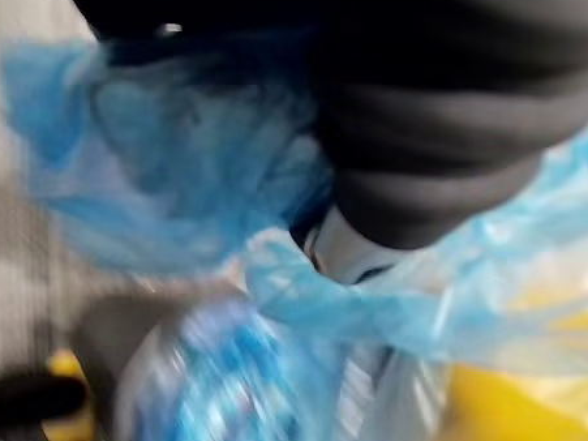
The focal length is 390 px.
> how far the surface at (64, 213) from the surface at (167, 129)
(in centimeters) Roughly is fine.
It comes to 3 centimeters.
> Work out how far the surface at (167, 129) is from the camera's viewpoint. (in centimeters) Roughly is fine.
About 8 centimeters.
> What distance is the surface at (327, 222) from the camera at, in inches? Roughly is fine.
Close to 3 inches.
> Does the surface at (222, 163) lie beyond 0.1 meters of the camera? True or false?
False.
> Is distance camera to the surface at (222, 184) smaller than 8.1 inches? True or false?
True.
